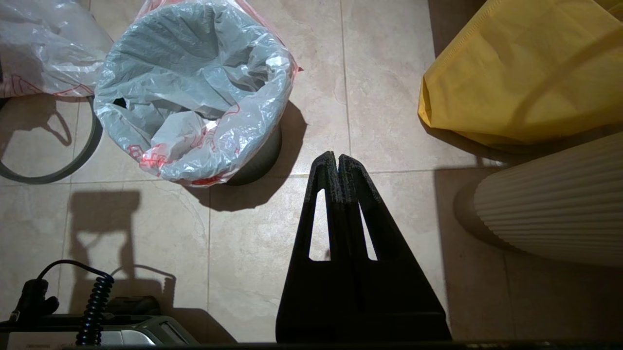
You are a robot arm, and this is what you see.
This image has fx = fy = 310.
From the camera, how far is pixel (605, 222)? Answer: 13.5 inches
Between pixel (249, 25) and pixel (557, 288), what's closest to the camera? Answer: Pixel (249, 25)
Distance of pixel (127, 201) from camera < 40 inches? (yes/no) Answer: Yes
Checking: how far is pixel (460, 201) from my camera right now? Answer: 25.2 inches
